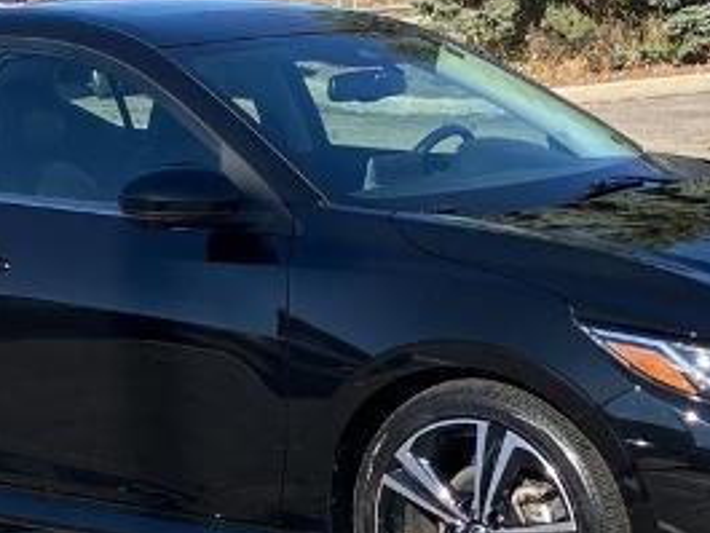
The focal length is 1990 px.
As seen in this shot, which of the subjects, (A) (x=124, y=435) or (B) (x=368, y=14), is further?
(B) (x=368, y=14)

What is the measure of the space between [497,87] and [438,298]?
1.57 metres

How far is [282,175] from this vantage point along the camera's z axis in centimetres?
501

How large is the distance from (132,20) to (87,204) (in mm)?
637

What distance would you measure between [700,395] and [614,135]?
184 centimetres

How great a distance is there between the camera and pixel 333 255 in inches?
190

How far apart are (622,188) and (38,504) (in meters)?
1.78

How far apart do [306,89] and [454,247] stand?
3.03 ft

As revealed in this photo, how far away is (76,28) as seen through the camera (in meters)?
5.50

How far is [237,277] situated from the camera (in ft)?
16.1

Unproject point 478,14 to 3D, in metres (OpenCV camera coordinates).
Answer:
(1.53, -3.14, 25.06)

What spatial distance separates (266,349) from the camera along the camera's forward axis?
15.9ft

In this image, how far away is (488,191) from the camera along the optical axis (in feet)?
17.0

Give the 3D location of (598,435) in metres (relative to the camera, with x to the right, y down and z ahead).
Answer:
(0.54, 0.38, 4.44)

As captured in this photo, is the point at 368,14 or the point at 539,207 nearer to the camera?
the point at 539,207

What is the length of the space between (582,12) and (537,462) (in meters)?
20.9

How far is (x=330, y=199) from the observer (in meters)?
4.95

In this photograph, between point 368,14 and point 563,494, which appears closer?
point 563,494

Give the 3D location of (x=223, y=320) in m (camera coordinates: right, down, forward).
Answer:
(-0.32, 0.13, 4.90)

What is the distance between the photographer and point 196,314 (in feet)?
16.2

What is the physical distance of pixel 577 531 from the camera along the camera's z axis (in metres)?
4.49
